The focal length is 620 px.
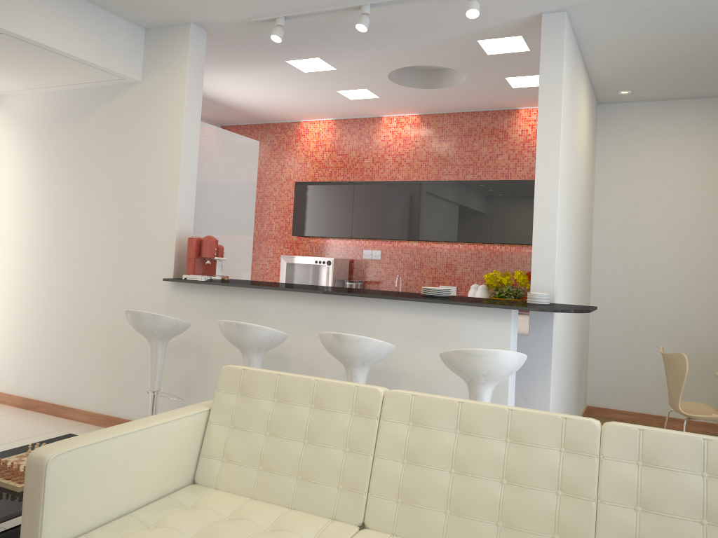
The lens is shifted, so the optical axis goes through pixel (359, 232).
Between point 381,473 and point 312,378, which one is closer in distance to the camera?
point 381,473

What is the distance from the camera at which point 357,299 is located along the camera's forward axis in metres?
4.03

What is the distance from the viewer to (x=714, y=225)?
5.90 metres

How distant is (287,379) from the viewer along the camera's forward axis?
2.58 meters

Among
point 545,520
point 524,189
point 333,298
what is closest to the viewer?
point 545,520

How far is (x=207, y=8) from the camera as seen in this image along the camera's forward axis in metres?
4.51

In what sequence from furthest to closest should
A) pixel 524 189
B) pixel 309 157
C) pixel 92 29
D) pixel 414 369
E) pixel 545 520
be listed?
pixel 309 157 > pixel 524 189 > pixel 92 29 > pixel 414 369 > pixel 545 520

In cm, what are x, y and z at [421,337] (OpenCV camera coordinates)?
(39, 65, 382)

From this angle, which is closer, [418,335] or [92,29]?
[418,335]

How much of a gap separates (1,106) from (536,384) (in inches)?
206

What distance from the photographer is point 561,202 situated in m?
4.25

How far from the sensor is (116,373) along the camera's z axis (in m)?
4.89

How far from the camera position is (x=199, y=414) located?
8.61ft

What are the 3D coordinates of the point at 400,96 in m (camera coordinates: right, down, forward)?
(0.44, -1.44, 6.58)

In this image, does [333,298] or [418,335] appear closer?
[418,335]

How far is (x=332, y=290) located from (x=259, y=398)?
64.0 inches

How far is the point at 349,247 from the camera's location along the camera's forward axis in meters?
7.56

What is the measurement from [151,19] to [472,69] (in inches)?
108

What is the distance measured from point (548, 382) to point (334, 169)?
4.34m

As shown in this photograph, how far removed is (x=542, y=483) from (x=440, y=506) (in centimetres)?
36

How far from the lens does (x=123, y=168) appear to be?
5.01m

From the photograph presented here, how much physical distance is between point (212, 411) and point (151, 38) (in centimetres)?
344

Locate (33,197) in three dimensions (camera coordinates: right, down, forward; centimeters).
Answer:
(-286, -30, 545)
